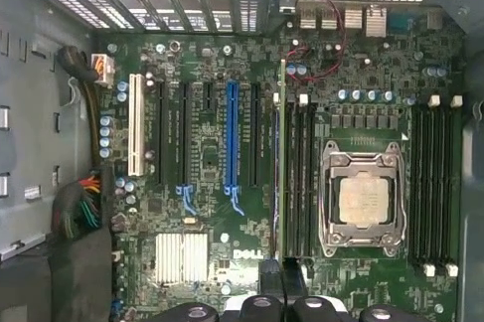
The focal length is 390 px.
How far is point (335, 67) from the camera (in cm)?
34.4
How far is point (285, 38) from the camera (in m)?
0.345
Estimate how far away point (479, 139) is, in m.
0.333
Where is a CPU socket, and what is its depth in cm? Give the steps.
Pixel: (361, 184)
Endpoints: (362, 152), (362, 246)
Size in the image = 246 − 152 = 94 px
Real size ≈ 8.3 cm
Depth = focal length × real size / size in the image = 390 × 8.3 / 94 = 34.4 cm
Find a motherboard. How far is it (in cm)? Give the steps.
Pixel: (253, 149)
Endpoints: (112, 166), (458, 167)
Size in the image = √((458 − 112)² + (167 − 166)²) = 346 px
Real size ≈ 30.7 cm
Depth = focal length × real size / size in the image = 390 × 30.7 / 346 = 34.6 cm
